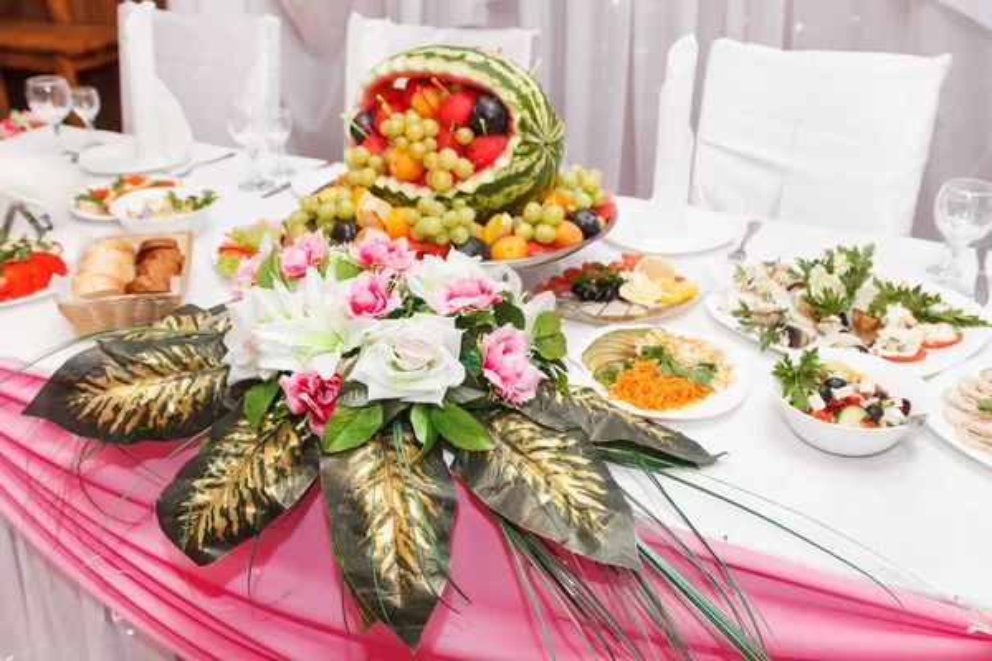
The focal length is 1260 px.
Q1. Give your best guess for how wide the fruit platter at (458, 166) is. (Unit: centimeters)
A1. 37 cm

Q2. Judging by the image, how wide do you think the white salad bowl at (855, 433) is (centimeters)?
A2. 16 cm

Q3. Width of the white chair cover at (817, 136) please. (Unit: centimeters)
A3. 42 cm

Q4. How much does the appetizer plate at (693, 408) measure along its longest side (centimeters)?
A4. 22 cm

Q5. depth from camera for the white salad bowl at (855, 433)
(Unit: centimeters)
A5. 141 cm

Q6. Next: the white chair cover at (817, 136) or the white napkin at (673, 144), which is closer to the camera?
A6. the white napkin

